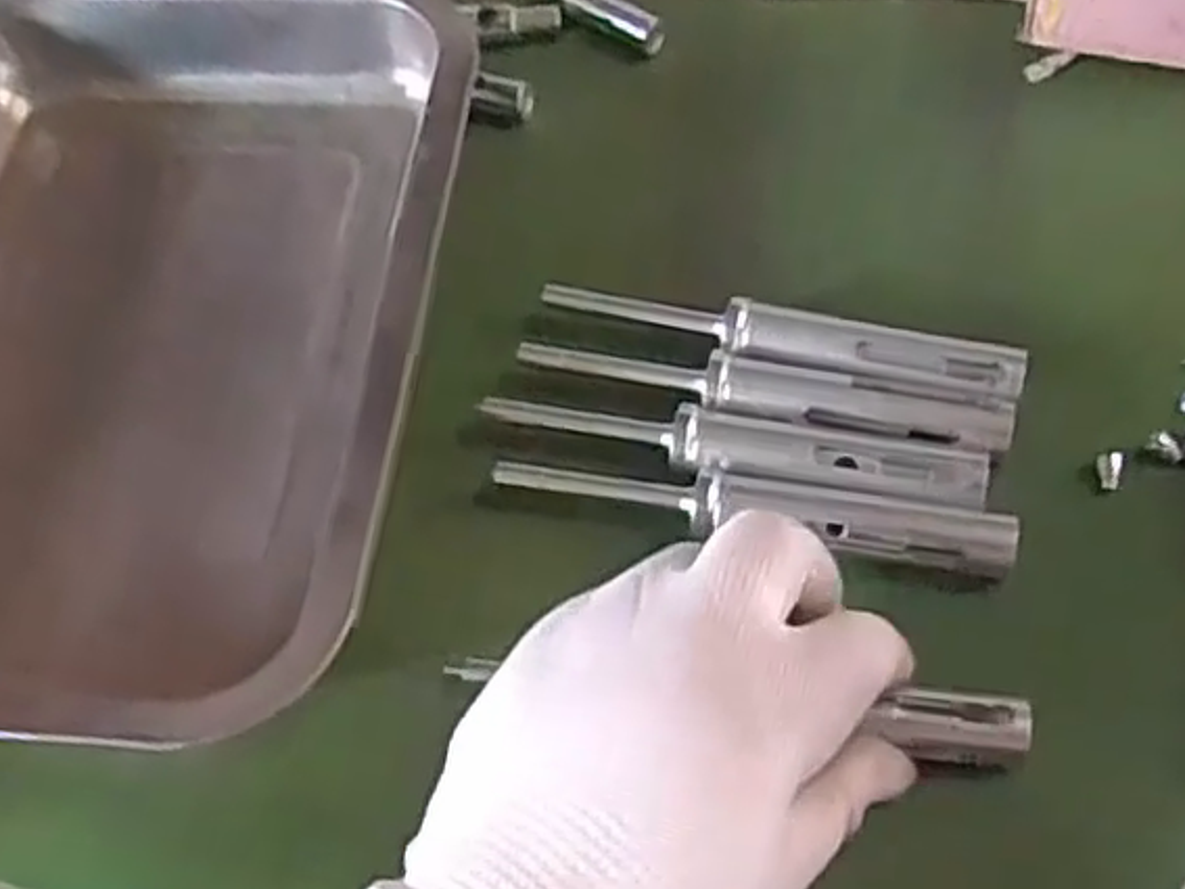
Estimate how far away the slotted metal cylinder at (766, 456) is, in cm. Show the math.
Endpoints: (480, 413), (988, 476)
True span ≈ 14.3 cm
Span in pixels = √((988 − 480)² + (476 − 413)²) = 512 px
Focal length ≈ 1270 px
Distance = focal length × true span / span in pixels = 1270 × 14.3 / 512 = 35.5 cm
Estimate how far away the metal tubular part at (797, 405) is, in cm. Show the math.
Endpoints: (516, 350), (1014, 432)
True span ≈ 14.5 cm
Span in pixels = √((1014 − 516)² + (432 − 350)²) = 505 px
Distance = focal length × true span / span in pixels = 1270 × 14.5 / 505 = 36.5 cm
